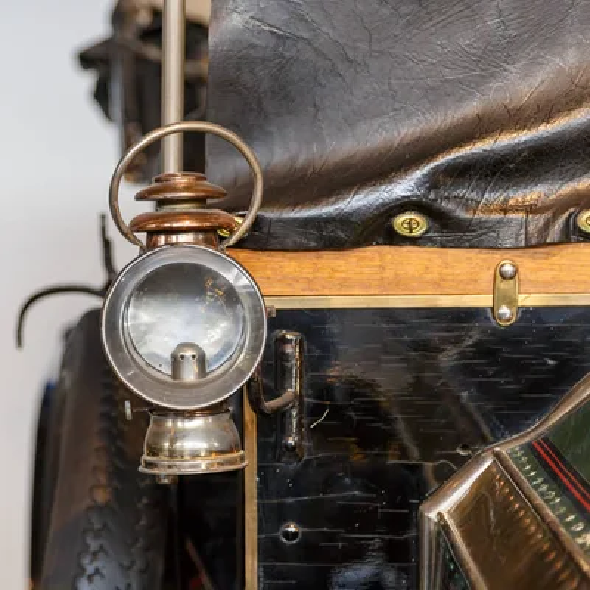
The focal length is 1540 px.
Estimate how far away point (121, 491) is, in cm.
153.0
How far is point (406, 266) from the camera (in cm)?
134.3
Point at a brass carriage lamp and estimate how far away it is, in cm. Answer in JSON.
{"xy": [185, 316], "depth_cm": 126.1}
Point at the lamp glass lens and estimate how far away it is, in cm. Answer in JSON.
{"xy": [185, 314], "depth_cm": 126.1}
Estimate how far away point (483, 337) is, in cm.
134.1
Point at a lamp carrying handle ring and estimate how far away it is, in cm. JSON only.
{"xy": [185, 129], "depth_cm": 129.6}
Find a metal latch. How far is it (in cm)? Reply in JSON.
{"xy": [506, 292], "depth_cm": 133.1}
